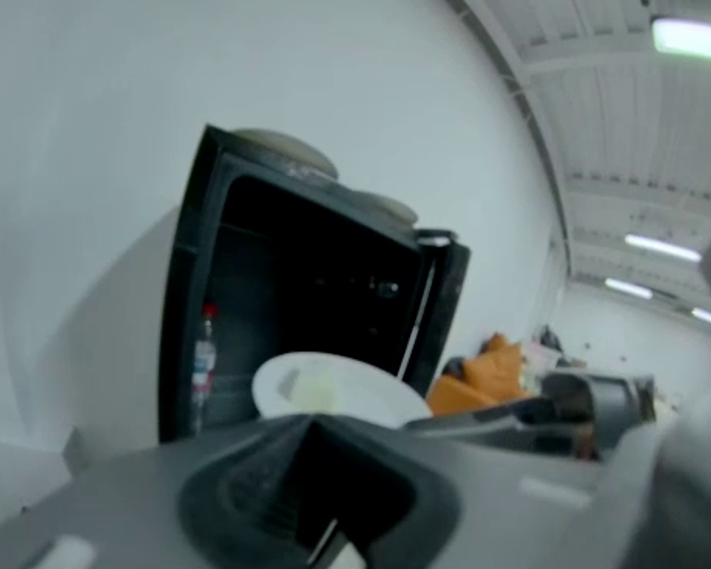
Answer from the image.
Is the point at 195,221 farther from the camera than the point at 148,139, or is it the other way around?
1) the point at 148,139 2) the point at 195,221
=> 1
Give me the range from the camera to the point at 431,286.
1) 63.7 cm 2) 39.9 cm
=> 2
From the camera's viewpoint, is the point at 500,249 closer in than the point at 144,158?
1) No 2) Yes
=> 1
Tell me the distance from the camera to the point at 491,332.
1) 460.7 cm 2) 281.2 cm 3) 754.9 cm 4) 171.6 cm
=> 4
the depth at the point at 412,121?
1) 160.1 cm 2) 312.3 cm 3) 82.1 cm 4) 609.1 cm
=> 3
